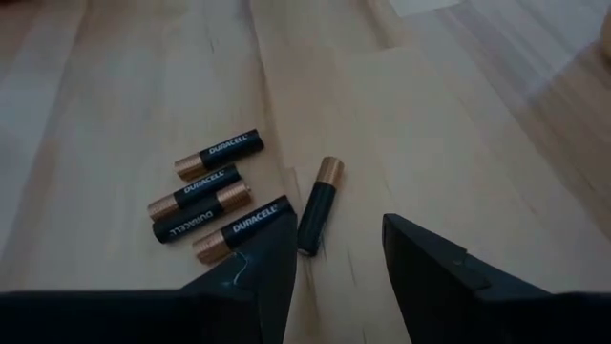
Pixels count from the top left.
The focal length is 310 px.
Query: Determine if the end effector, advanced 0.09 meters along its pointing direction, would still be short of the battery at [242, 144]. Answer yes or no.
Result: no
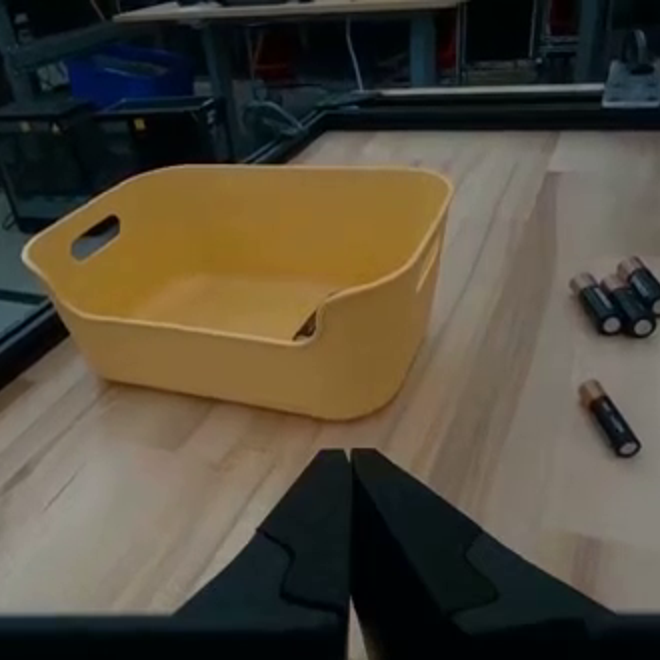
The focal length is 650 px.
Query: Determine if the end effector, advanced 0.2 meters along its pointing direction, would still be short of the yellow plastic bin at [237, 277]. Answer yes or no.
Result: yes
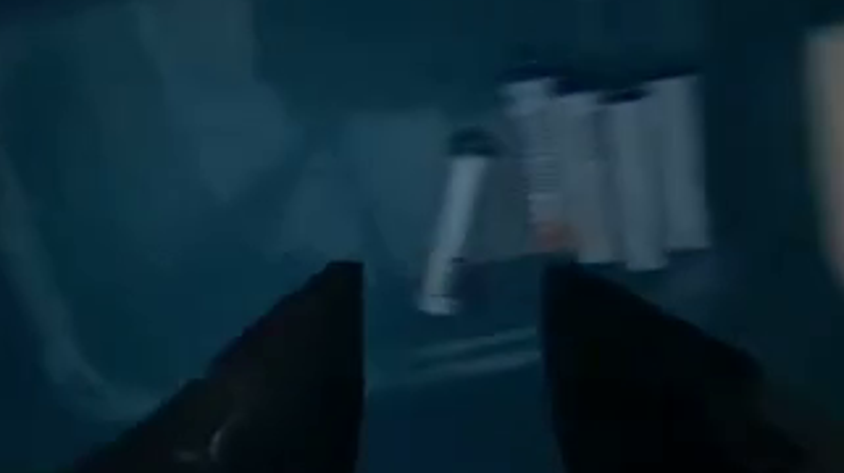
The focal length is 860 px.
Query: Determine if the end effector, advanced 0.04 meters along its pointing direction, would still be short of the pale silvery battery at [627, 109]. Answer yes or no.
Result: yes
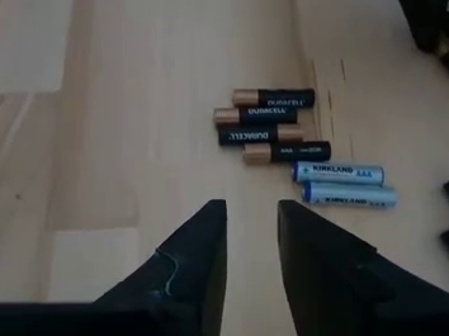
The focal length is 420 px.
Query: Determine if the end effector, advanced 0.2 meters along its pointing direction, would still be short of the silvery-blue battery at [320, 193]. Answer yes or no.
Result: no
